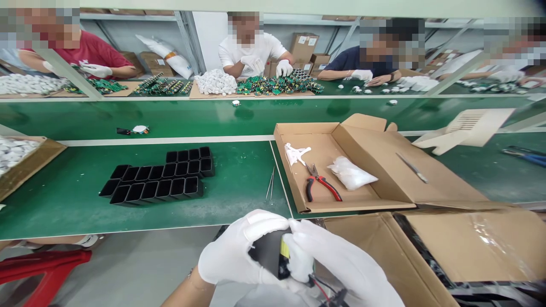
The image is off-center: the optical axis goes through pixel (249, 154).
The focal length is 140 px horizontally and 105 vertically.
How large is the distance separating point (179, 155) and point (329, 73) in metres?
1.227

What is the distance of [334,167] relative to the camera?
0.411m

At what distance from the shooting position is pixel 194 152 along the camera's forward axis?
417mm

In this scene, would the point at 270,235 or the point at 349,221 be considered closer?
the point at 270,235

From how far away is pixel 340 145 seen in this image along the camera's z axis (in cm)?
51.7

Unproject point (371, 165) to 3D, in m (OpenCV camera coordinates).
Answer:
(0.377, 0.044, 0.418)

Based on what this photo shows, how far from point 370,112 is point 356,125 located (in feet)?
3.496

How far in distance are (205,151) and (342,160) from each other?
0.424 metres

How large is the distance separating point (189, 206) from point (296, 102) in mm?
1052

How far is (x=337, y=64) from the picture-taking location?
973 millimetres

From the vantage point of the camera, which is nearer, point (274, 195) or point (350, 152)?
point (274, 195)

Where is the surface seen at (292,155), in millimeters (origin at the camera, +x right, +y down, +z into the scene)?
(147, 4, 468)

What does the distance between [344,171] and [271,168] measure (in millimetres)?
206

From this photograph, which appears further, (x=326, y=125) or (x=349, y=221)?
(x=326, y=125)

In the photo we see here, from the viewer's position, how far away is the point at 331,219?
1.281ft

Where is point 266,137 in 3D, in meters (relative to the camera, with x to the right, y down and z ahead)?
(0.070, -0.091, 0.549)

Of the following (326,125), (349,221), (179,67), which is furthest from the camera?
(179,67)

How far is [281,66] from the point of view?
2.534 ft

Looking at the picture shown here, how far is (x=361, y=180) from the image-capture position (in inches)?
14.69

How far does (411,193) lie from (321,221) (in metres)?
0.243

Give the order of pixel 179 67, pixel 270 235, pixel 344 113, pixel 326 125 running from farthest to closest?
1. pixel 179 67
2. pixel 344 113
3. pixel 326 125
4. pixel 270 235

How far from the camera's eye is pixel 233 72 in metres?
0.881

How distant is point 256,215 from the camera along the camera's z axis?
18.9 cm
